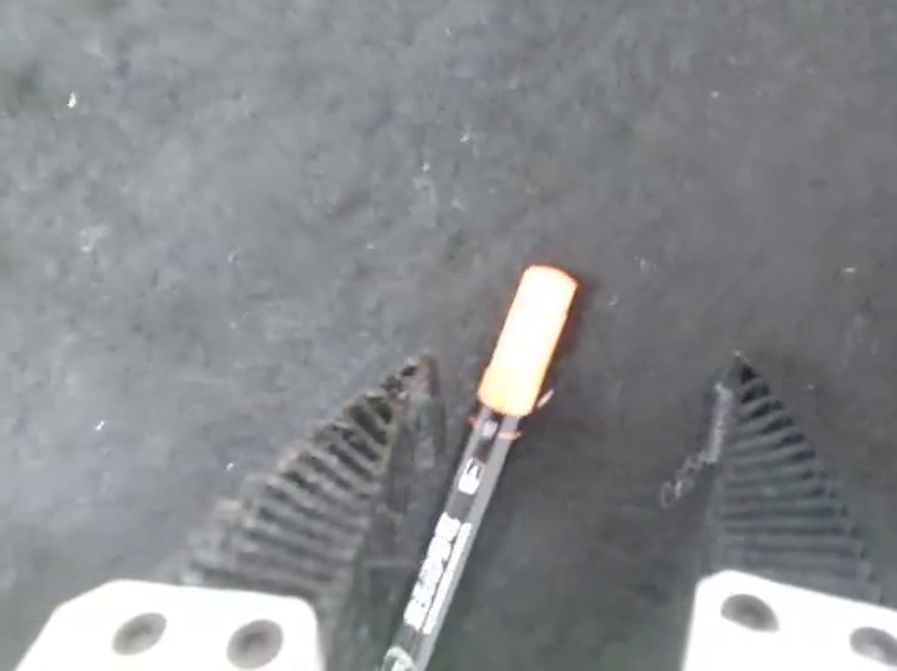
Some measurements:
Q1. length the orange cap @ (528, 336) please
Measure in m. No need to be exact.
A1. Roughly 0.03 m

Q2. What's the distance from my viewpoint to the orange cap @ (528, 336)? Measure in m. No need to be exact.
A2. Roughly 0.13 m

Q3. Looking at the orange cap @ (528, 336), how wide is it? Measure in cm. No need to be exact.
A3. Roughly 1 cm

